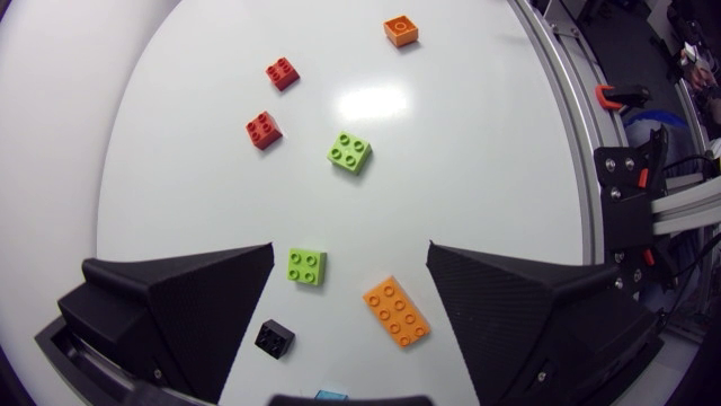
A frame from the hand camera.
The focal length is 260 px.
Q: farther from camera: the black brick at x=274, y=336 or the square orange brick at x=401, y=29?
A: the square orange brick
Q: What distance is there between the square orange brick at x=401, y=29 and the long orange brick at x=395, y=310? I need it in inches.
A: 11.8 inches
Q: Can you tell how far the long orange brick at x=395, y=310 is from the camera? I need it in inches.
A: 7.9 inches
